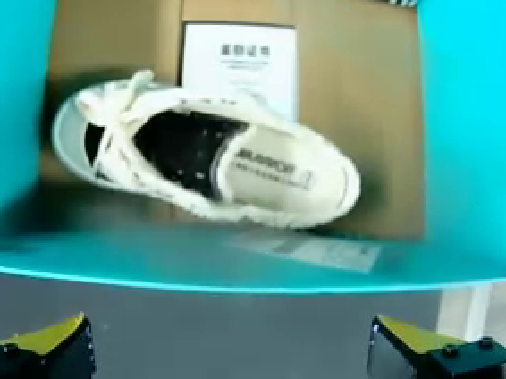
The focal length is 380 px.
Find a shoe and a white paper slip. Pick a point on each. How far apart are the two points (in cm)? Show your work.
Shoe: at (222, 160), depth ≈ 25.7 cm
White paper slip: at (229, 58), depth ≈ 34.4 cm
Offset in the image plane ≈ 10.5 cm
Depth offset = 34.4 - 25.7 = 8.7 cm
Straight-line distance = sqrt(offset in the image plane^2 + depth offset^2) = sqrt(10.5^2 + 8.7^2) = 13.6 cm
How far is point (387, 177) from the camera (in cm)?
34.3
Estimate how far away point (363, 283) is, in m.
0.19
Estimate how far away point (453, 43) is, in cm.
28.3
